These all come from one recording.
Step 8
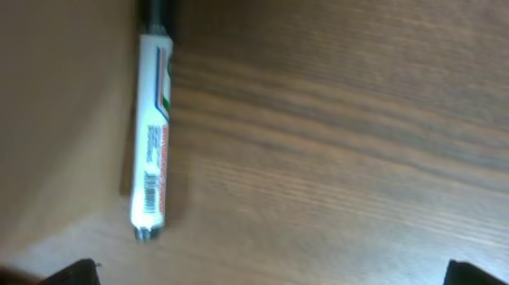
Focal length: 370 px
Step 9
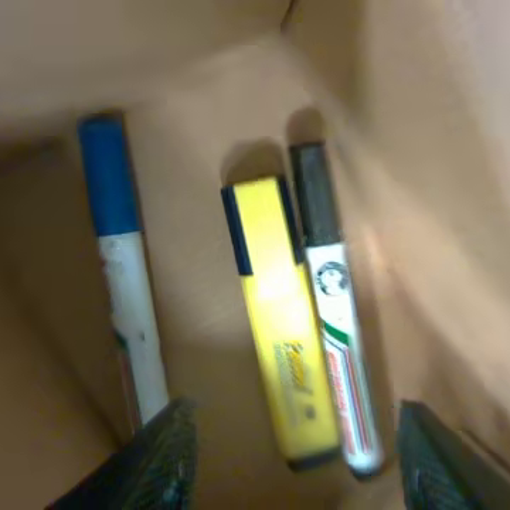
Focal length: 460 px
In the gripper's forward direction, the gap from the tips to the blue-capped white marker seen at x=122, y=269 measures 2.9 inches.
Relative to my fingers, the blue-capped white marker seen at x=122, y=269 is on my left.
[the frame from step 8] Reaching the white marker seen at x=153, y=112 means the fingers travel 2.4 inches to the left, 0.5 inches up and 3.7 inches forward.
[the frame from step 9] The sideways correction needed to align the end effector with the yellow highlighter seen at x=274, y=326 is 0.4 inches to the left.
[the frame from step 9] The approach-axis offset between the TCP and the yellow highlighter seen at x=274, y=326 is 3.0 inches.
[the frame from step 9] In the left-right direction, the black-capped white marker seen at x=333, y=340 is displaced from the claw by 0.5 inches to the right.
